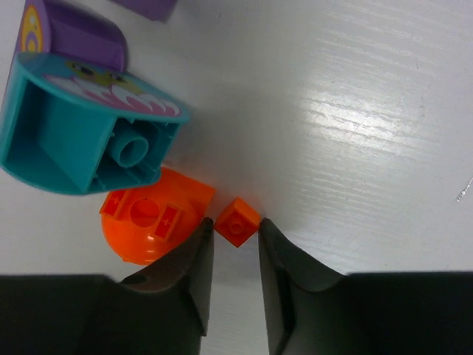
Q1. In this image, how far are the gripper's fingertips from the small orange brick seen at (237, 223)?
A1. 1.3 centimeters

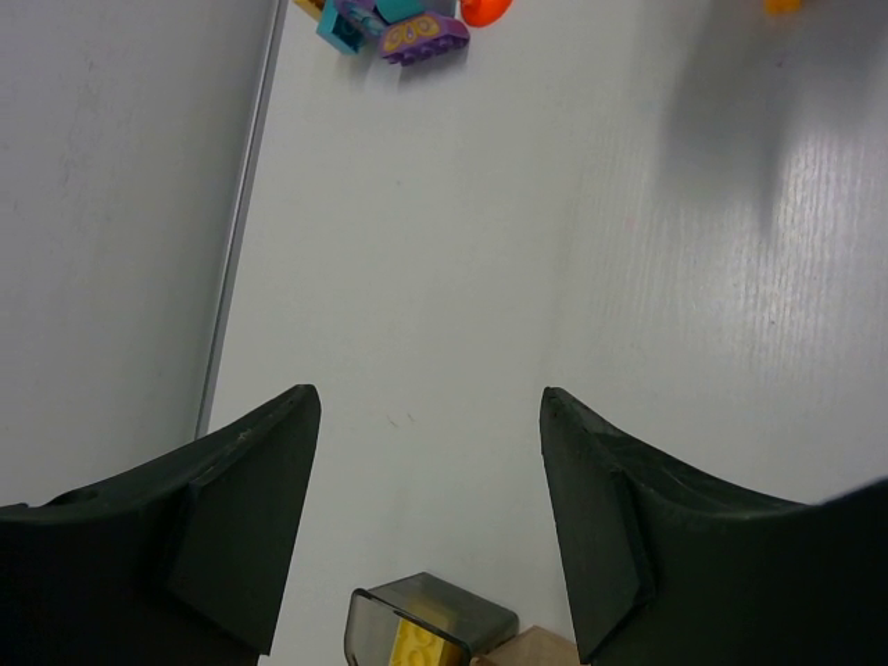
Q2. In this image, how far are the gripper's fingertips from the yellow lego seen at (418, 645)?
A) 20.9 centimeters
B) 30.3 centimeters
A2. A)

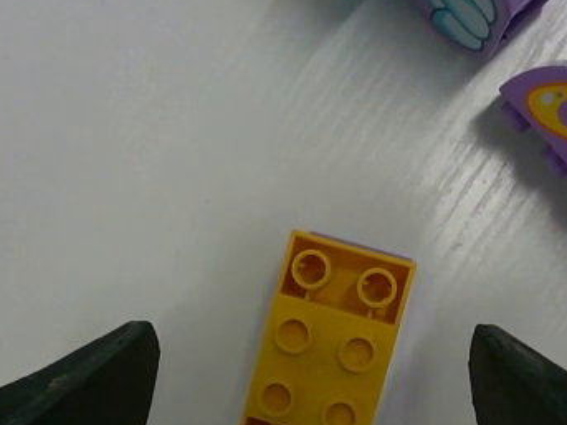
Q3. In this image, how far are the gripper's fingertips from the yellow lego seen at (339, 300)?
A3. 1.5 centimeters

